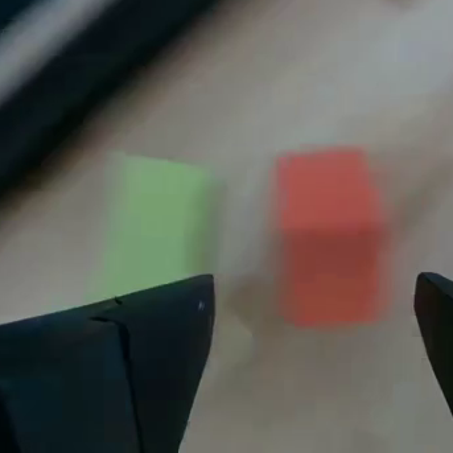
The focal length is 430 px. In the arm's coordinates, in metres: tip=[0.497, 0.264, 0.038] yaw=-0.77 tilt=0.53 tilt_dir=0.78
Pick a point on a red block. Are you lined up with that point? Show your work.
Red block: at (329, 235)
Going straight down, the gripper lands at: (309, 295)
Error right in the picture ≈ 0.005 m
Error up in the picture ≈ 0.018 m
Picture right, in the arm's axes = (cos(yaw), sin(yaw)) = (cos(-0.77), sin(-0.77)) = (0.718, -0.696)
Picture up, in the arm's axes = (-sin(yaw), cos(yaw)) = (0.696, 0.718)
Move = error right · picture right + error up · picture up = 0.005 · (0.718, -0.696) + 0.018 · (0.696, 0.718) = (0.016, 0.009) m
New position = tip + move = (0.497, 0.264) + (0.016, 0.009) = (0.513, 0.273) m
Length of the move = √(0.016² + 0.009²) = 0.018 m
Lined up (within 0.02 m)? 0.018 < 0.02, so yes
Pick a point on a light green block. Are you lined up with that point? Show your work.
Light green block: at (159, 229)
Going straight down, the gripper lands at: (309, 295)
Error right in the picture ≈ -0.050 m
Error up in the picture ≈ 0.021 m
Picture right, in the arm's axes = (cos(yaw), sin(yaw)) = (cos(-0.77), sin(-0.77)) = (0.718, -0.696)
Picture up, in the arm's axes = (-sin(yaw), cos(yaw)) = (0.696, 0.718)
Move = error right · picture right + error up · picture up = -0.050 · (0.718, -0.696) + 0.021 · (0.696, 0.718) = (-0.021, 0.050) m
New position = tip + move = (0.497, 0.264) + (-0.021, 0.050) = (0.476, 0.314) m
Length of the move = √((-0.021)² + 0.050²) = 0.054 m
Lined up (within 0.02 m)? 0.054 ≥ 0.02, so no
